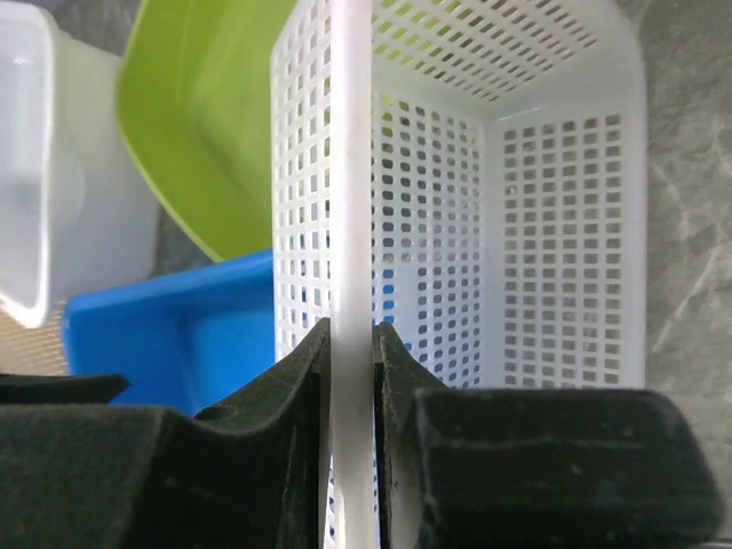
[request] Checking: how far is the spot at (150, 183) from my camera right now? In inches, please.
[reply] 17.5 inches.
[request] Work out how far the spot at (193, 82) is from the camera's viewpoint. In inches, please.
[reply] 19.8 inches.
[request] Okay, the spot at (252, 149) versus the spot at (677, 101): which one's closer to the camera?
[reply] The spot at (677, 101).
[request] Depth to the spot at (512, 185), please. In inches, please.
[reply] 11.5 inches.
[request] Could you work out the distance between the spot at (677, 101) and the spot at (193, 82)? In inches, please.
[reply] 18.4 inches.
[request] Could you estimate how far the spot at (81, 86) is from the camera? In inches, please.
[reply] 16.9 inches.
